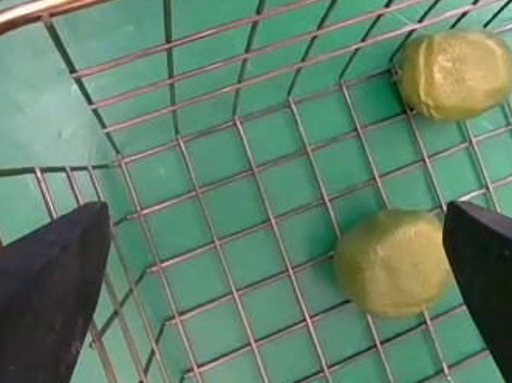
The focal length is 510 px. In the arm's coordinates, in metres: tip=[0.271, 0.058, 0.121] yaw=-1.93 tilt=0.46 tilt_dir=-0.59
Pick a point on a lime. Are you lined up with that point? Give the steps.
Lime: pixel (390, 260)
Going straight down, the gripper lands at: (234, 212)
Gap right in the picture ≈ 0.064 m
Gap up in the picture ≈ -0.019 m
Picture right, in the arm's axes = (cos(yaw), sin(yaw)) = (cos(-1.93), sin(-1.93)) = (-0.352, -0.936)
Picture up, in the arm's axes = (-sin(yaw), cos(yaw)) = (0.936, -0.352)
Move = gap right · picture right + gap up · picture up = 0.064 · (-0.352, -0.936) + (-0.019) · (0.936, -0.352) = (-0.040, -0.053) m
New position = tip + move = (0.271, 0.058) + (-0.040, -0.053) = (0.231, 0.005) m
Length of the move = √((-0.040)² + (-0.053)²) = 0.066 m
Lined up (within 0.02 m)? 0.066 ≥ 0.02, so no
